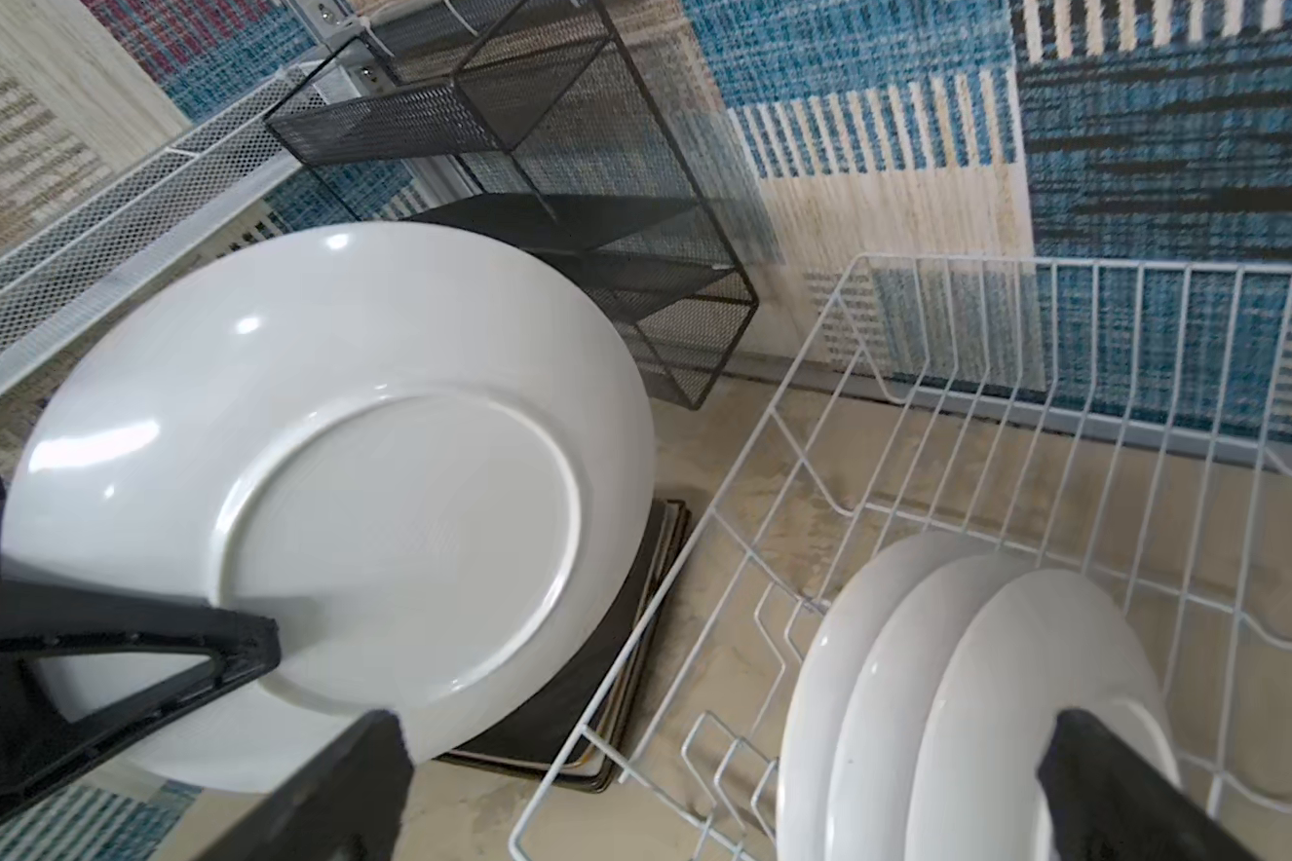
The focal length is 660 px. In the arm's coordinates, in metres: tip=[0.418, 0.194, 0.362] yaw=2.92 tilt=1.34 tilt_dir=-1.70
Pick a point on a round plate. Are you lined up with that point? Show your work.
Round plate: at (351, 443)
Spot straight below the gripper: below the picture
Gap right in the picture ~ -0.118 m
Gap up in the picture ~ 0.100 m
Picture right, in the arm's axes = (cos(yaw), sin(yaw)) = (cos(2.92), sin(2.92)) = (-0.976, 0.220)
Picture up, in the arm's axes = (-sin(yaw), cos(yaw)) = (-0.220, -0.976)
Move = gap right * picture right + gap up * picture up = -0.118 * (-0.976, 0.220) + 0.100 * (-0.220, -0.976) = (0.093, -0.124) m
New position = tip + move = (0.418, 0.194) + (0.093, -0.124) = (0.511, 0.070) m
Length of the move = sqrt(0.093**2 + (-0.124)**2) = 0.155 m
Lined up (within 0.02 m)? 0.155 >= 0.02, so no
